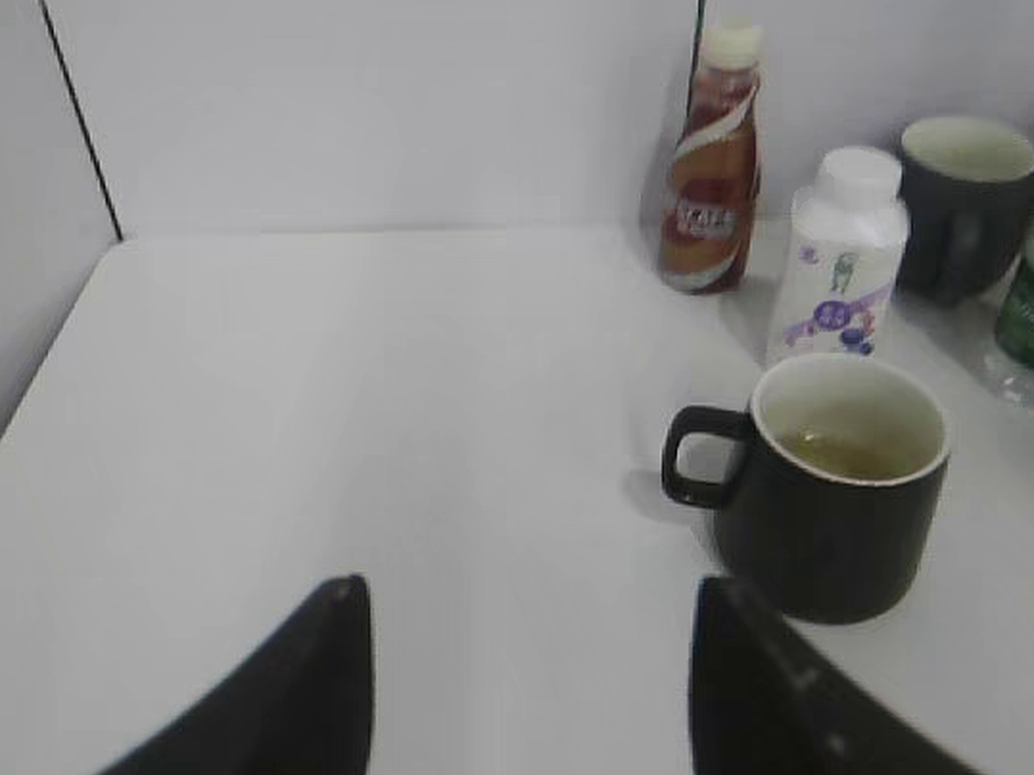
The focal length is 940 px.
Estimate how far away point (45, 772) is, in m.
0.370
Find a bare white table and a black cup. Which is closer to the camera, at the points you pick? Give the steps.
Bare white table: pixel (315, 405), depth ≈ 53.1 cm
Black cup: pixel (848, 482), depth ≈ 36.7 cm
Compare the depths: 36.7 < 53.1
Answer: black cup
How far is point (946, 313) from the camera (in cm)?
58.8
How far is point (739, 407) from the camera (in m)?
0.524
